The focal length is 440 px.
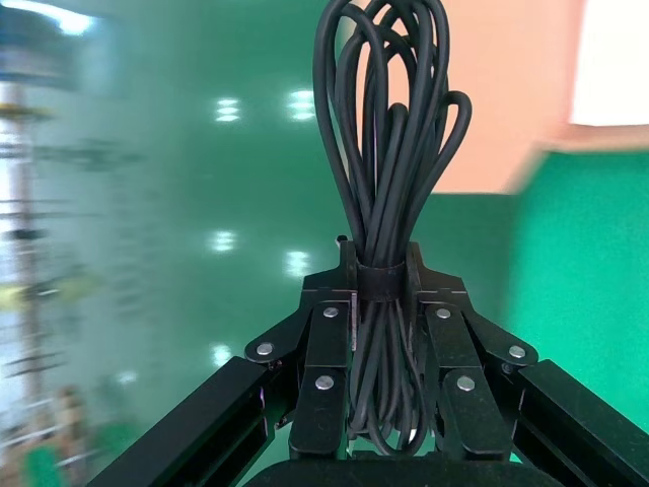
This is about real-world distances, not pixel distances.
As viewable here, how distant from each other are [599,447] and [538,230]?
0.358 metres

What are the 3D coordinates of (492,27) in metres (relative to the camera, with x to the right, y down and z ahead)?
(0.156, -0.200, 0.398)

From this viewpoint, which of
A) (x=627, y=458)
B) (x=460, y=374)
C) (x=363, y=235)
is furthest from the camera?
(x=363, y=235)

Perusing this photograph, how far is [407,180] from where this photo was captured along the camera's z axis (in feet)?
0.467

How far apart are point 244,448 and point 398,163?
93 millimetres

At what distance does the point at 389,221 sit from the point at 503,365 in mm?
61

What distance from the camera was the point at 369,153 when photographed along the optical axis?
0.494 ft

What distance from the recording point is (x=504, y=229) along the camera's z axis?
425 mm

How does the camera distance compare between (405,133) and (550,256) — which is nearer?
(405,133)

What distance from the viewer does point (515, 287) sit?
0.423m

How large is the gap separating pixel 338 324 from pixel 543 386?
0.052 metres

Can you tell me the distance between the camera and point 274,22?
0.664 metres

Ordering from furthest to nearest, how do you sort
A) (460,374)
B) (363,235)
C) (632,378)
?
(632,378), (363,235), (460,374)

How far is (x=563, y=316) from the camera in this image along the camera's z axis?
392 millimetres

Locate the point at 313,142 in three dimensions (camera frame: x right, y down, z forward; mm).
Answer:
(-14, -143, 630)

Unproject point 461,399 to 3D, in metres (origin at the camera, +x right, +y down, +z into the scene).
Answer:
(0.028, 0.032, 0.088)

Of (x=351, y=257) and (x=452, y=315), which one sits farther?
(x=351, y=257)

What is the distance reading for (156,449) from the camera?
0.081 metres

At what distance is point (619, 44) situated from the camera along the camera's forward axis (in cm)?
33.4

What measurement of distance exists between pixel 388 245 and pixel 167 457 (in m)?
0.094

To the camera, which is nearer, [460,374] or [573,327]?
[460,374]

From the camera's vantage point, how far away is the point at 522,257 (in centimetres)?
41.5
